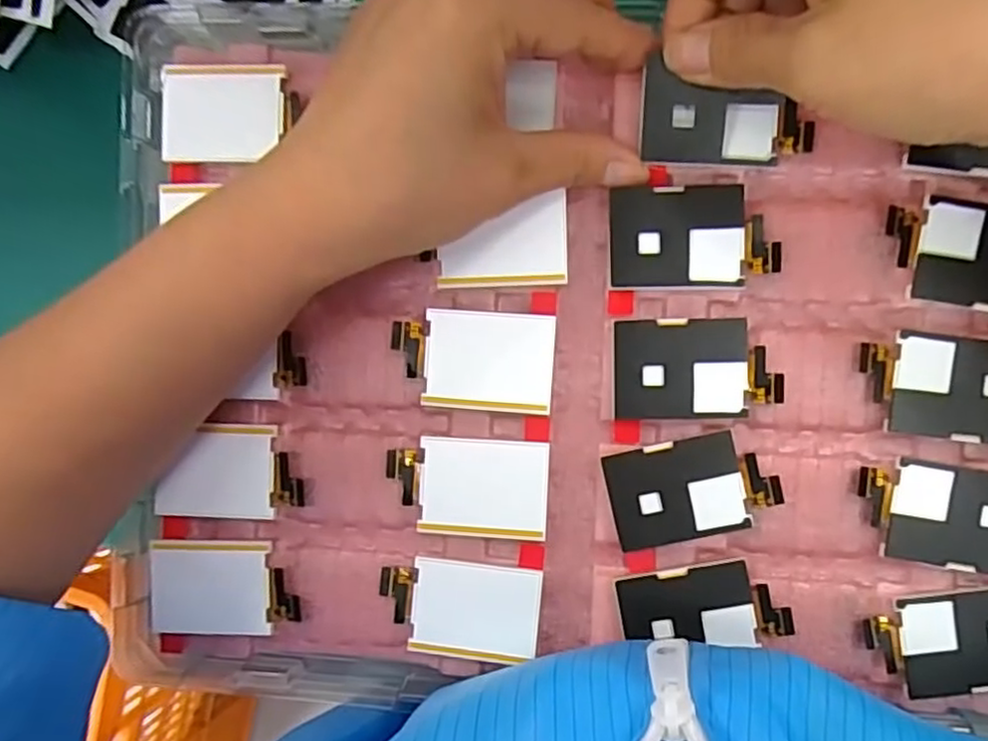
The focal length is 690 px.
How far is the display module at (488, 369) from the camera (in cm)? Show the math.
Opposite edges: (421, 361), (554, 361)
Physical span ≈ 4.8 cm
Span in pixels = 554 − 421 = 133 px
Depth = focal length × physical span ÷ span in pixels = 690 × 4.8 ÷ 133 = 24.9 cm
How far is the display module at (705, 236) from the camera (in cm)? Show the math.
Opposite edges: (610, 247), (781, 244)
Physical span ≈ 5.9 cm
Span in pixels = √((781 − 610)² + (247 − 244)²) = 171 px
Depth = focal length × physical span ÷ span in pixels = 690 × 5.9 ÷ 171 = 23.8 cm
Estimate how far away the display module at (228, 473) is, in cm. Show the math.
Opposite edges: (155, 490), (303, 496)
Physical span ≈ 5.5 cm
Span in pixels = √((303 − 155)² + (496 − 490)²) = 148 px
Depth = focal length × physical span ÷ span in pixels = 690 × 5.5 ÷ 148 = 25.6 cm
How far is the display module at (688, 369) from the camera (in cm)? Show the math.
Opposite edges: (613, 377), (783, 375)
Physical span ≈ 5.9 cm
Span in pixels = √((783 − 613)² + (377 − 375)²) = 170 px
Depth = focal length × physical span ÷ span in pixels = 690 × 5.9 ÷ 170 = 23.9 cm
